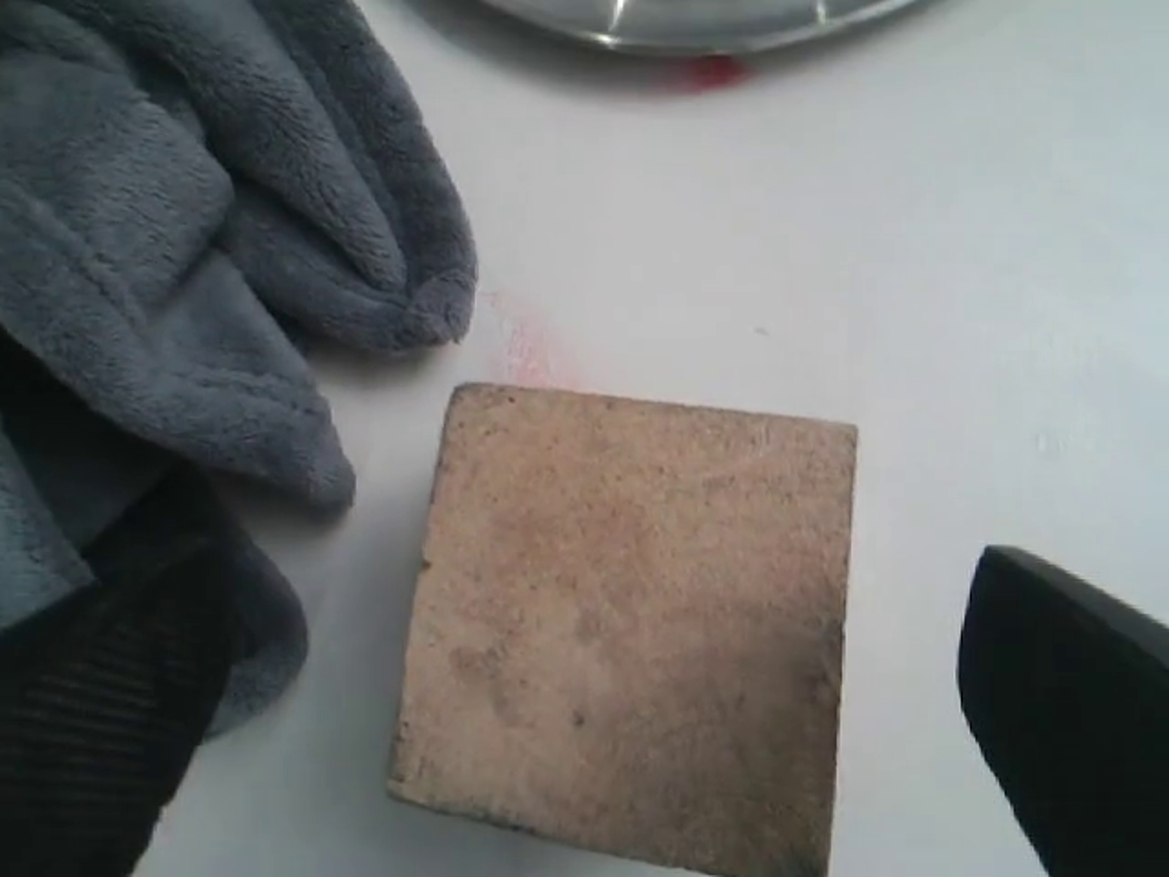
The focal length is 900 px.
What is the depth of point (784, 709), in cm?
14.7
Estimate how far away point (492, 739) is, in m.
0.154
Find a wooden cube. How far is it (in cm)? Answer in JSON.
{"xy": [631, 623], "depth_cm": 15.4}
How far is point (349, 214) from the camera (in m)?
0.234
